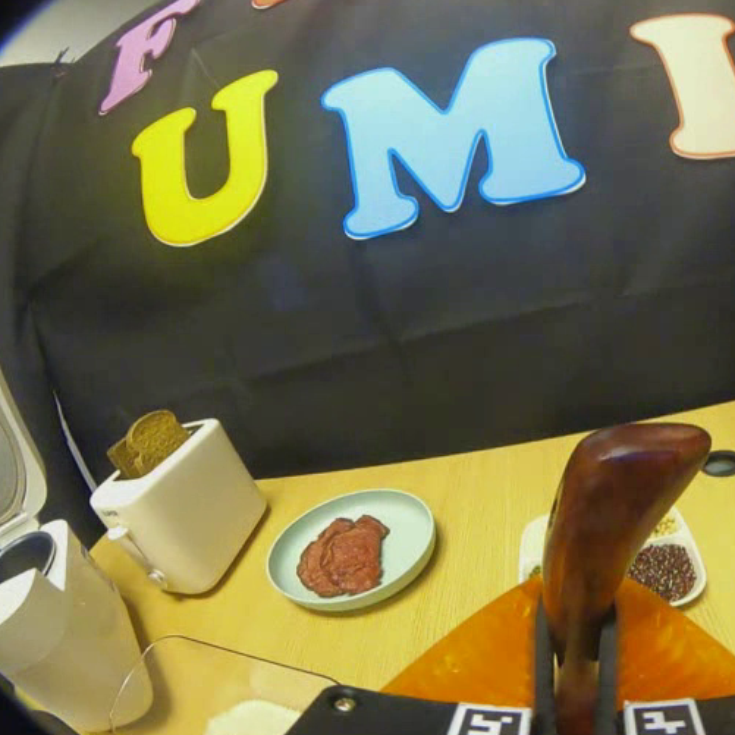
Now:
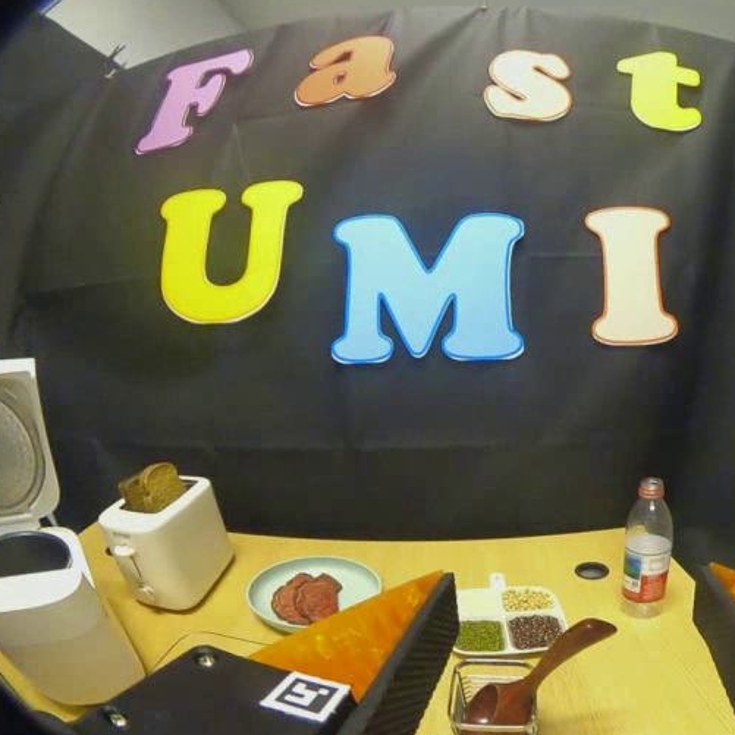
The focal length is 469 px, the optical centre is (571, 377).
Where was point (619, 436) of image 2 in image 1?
[728, 274]
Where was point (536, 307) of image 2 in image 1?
[590, 131]
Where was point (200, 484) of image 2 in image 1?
[205, 429]
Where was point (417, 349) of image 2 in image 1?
[449, 202]
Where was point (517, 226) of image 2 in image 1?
[546, 47]
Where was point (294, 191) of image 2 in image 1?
[268, 79]
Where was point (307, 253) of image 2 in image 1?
[295, 134]
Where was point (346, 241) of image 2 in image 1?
[338, 106]
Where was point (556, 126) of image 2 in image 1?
out of view
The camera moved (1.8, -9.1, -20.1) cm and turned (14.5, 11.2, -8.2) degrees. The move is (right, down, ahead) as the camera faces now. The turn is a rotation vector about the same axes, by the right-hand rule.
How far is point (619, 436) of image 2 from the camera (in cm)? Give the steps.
Same point in image 1: (728, 274)
Lens distortion: too large to triangulate
Estimated depth ≈ 89.6 cm
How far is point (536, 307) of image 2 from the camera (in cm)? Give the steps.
Same point in image 1: (590, 131)
Lens distortion: too large to triangulate
Estimated depth ≈ 85.6 cm
